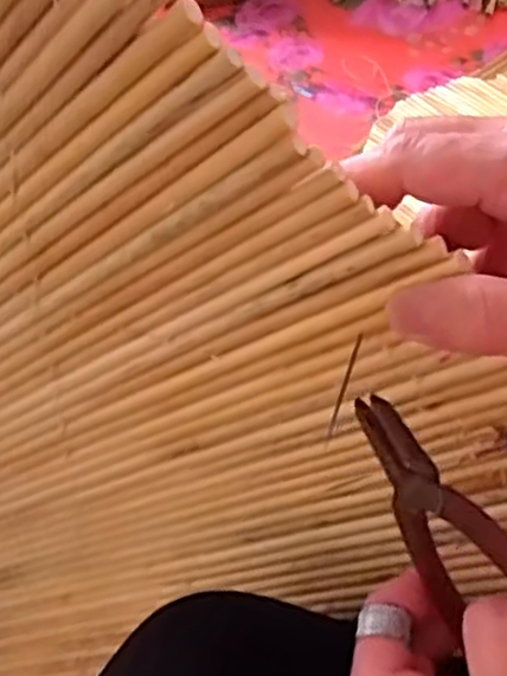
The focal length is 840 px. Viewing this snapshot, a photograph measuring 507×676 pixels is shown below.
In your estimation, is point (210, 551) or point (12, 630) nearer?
point (210, 551)

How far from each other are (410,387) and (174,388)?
3.86 inches

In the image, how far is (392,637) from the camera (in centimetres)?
27.4

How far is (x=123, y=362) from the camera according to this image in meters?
0.332

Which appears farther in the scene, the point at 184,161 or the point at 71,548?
the point at 71,548

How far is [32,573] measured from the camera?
510 mm

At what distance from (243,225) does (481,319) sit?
76 millimetres

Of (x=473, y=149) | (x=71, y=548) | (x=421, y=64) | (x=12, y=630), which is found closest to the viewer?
(x=473, y=149)

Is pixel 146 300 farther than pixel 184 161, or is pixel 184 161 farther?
pixel 146 300

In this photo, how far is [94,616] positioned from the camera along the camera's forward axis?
19.92 inches

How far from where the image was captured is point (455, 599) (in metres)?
0.286

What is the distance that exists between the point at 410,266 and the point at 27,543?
0.330 metres

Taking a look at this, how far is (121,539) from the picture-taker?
0.436 metres

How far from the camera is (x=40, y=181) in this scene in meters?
0.273

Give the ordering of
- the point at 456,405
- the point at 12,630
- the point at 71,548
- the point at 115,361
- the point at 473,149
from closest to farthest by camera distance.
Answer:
the point at 473,149, the point at 456,405, the point at 115,361, the point at 71,548, the point at 12,630

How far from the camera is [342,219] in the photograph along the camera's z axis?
228 millimetres

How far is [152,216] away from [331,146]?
34.58 inches

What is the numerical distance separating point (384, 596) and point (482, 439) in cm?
6.1

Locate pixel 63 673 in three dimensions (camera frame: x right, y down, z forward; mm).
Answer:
(-119, 211, 581)

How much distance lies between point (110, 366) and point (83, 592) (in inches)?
8.14

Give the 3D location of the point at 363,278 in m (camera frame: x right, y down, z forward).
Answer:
(0.032, -0.017, 0.244)

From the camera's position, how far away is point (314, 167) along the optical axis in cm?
21.6

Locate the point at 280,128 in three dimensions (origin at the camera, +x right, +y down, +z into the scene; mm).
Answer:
(7, -54, 211)
